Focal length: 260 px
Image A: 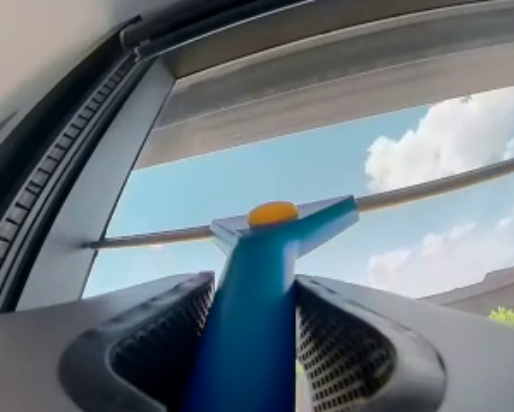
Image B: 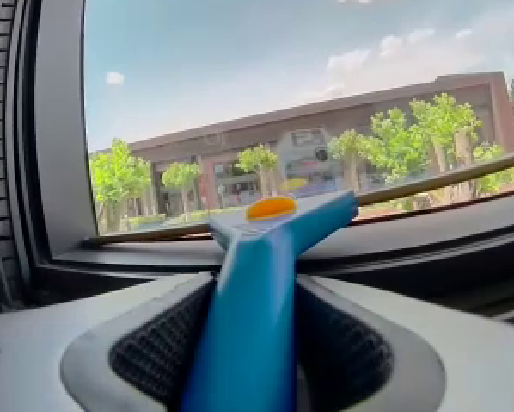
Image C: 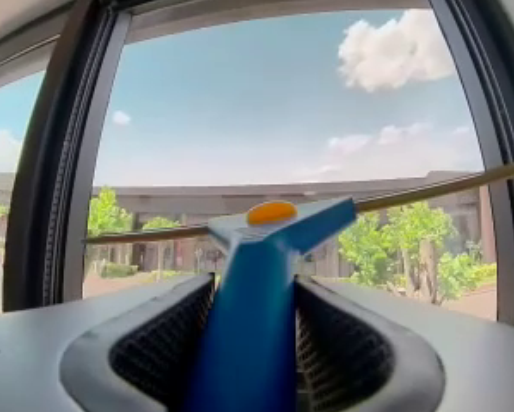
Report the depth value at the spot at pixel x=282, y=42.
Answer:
52.8 cm
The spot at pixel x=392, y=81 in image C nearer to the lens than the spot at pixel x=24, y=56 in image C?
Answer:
Yes
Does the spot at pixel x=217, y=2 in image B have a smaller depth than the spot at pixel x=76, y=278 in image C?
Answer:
Yes
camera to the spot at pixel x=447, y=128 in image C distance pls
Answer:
46.8 cm
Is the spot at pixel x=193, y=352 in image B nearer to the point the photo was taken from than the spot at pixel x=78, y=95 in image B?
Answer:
Yes
